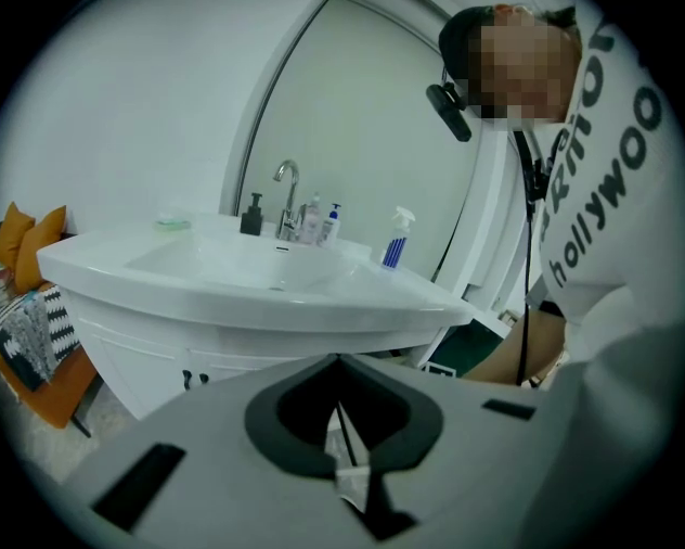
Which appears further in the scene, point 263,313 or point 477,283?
point 477,283

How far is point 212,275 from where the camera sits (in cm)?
42.8

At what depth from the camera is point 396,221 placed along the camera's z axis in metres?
0.614

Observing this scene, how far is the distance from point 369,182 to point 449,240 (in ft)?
3.032

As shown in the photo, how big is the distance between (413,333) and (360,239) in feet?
2.307

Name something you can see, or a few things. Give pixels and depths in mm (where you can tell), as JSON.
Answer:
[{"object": "orange cushion", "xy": [28, 240]}, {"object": "blue spray bottle", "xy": [395, 240], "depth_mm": 618}, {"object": "faucet", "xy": [289, 200], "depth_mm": 521}, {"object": "sink", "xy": [245, 273], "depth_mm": 490}]

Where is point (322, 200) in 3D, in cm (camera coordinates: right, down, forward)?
(-10.4, -38.7, 80.1)

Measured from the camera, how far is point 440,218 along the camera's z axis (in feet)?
3.733

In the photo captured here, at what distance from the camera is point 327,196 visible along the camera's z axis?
802mm

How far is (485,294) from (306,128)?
244.4 cm

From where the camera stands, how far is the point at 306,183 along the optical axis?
29.08 inches

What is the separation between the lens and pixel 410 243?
1.129m

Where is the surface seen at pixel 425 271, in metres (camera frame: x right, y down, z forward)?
(0.714, -0.023, 1.322)

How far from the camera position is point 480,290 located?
1.737 m

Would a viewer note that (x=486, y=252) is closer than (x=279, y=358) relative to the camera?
No

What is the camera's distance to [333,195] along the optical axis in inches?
31.89

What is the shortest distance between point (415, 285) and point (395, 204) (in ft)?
2.164

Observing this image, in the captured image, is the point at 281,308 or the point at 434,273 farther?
the point at 434,273
